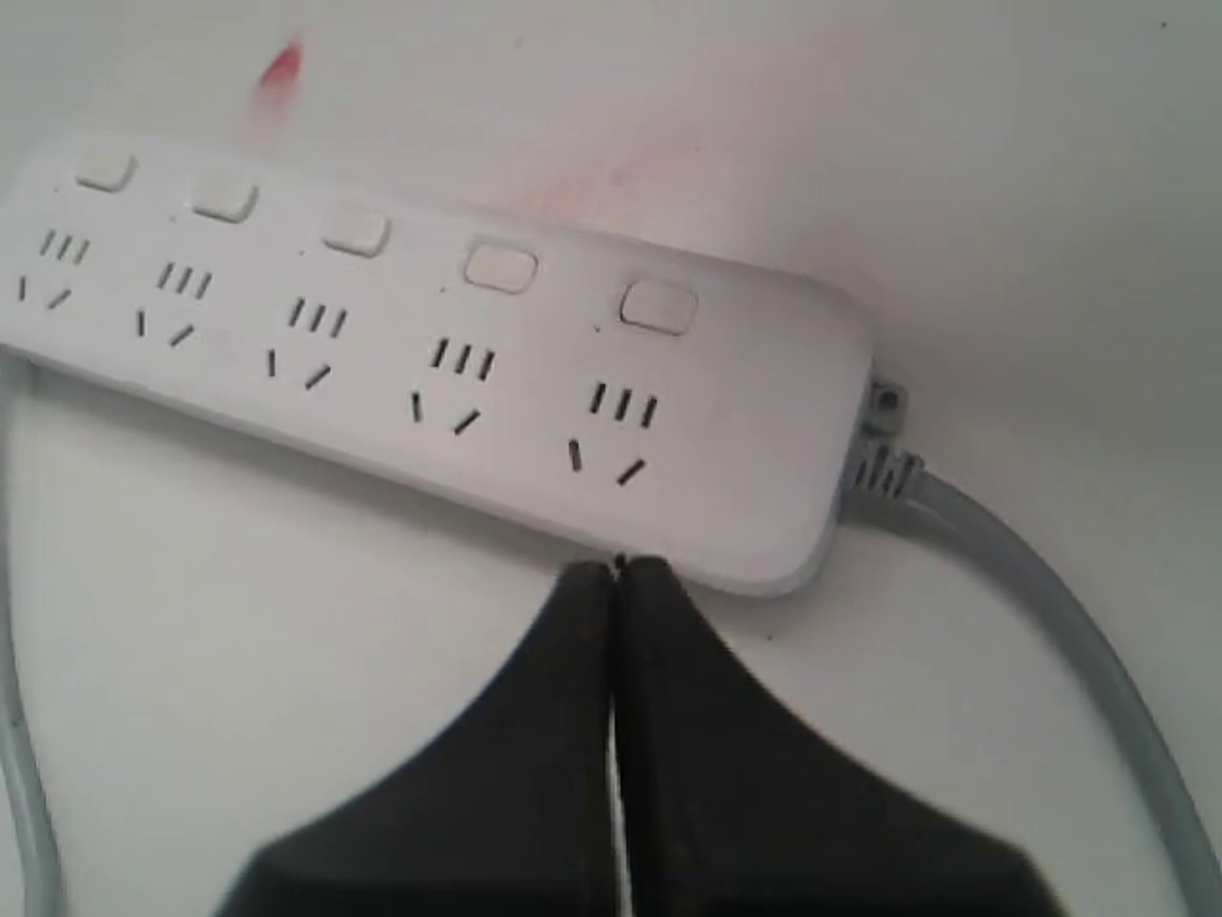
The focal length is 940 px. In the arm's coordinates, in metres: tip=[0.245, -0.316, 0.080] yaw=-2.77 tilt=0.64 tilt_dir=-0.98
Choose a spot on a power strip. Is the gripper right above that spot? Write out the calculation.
Power strip: pixel (608, 392)
Spot straight below the gripper: (684, 667)
Error right in the image ≈ -0.014 m
Error up in the image ≈ 0.058 m
Image right, in the arm's axes = (cos(yaw), sin(yaw)) = (cos(-2.77), sin(-2.77)) = (-0.932, -0.363)
Image up, in the arm's axes = (-sin(yaw), cos(yaw)) = (0.363, -0.932)
Move = error right · image right + error up · image up = -0.014 · (-0.932, -0.363) + 0.058 · (0.363, -0.932) = (0.034, -0.049) m
Target = tip + move = (0.245, -0.316) + (0.034, -0.049) = (0.279, -0.365) m
Distance to move = √(0.034² + (-0.049)²) = 0.060 m
Lined up (within 0.02 m)? 0.060 ≥ 0.02, so no
